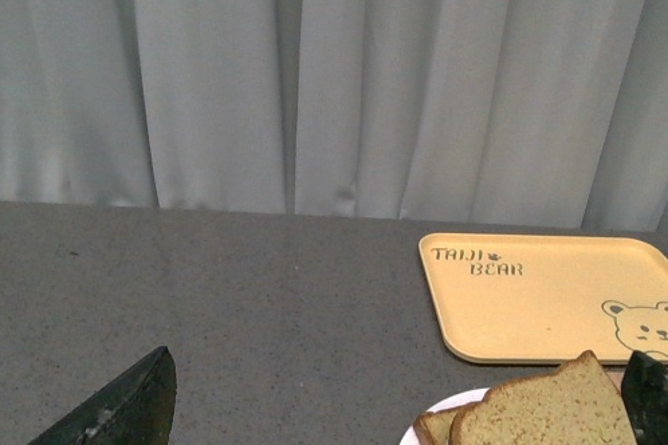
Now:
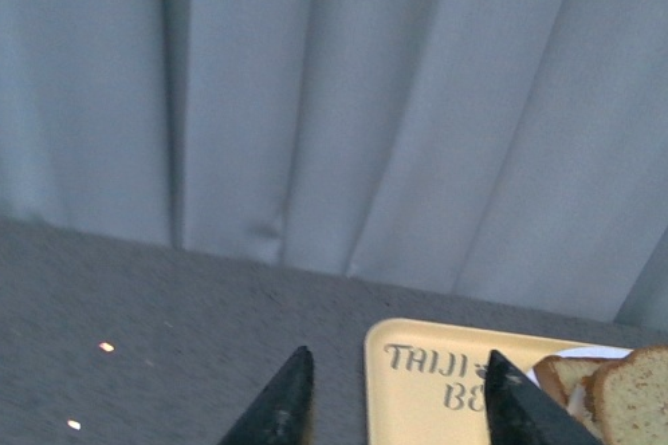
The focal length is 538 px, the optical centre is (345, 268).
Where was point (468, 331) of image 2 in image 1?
[481, 236]
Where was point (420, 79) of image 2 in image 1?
[430, 87]
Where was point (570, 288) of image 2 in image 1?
[545, 206]
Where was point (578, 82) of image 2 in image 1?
[522, 75]
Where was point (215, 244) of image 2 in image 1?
[314, 208]
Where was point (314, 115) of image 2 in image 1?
[370, 117]
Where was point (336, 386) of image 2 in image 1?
[405, 270]
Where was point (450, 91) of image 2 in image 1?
[447, 91]
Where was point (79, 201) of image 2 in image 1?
[230, 192]
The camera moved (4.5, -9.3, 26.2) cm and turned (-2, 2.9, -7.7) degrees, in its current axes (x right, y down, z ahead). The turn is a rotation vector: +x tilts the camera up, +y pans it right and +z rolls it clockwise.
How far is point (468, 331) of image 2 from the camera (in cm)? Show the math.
Same point in image 1: (481, 236)
Lens distortion: small
Corrected for the turn = (481, 236) rotated by (2, -2.9, 7.7) degrees = (457, 234)
Shift in y = 234 - 331 = -97 px
Pixels from centre = 234 - 268 = -34 px
Depth = (focal length * move down - pixels from centre * move ahead) / shift = (538 * (-9.3) - (-34) * 26.2) / (-97) = (-5003.4 - (-890.8)) / (-97) = -4112.6 / (-97) = 42.4 cm
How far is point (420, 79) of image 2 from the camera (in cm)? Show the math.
Same point in image 1: (430, 87)
Lens distortion: small
Corrected for the turn = (430, 87) rotated by (2, -2.9, 7.7) degrees = (428, 79)
Shift in x = 428 - 420 = 8 px, too small to triangulate
Depth by eye: about 35.4 cm
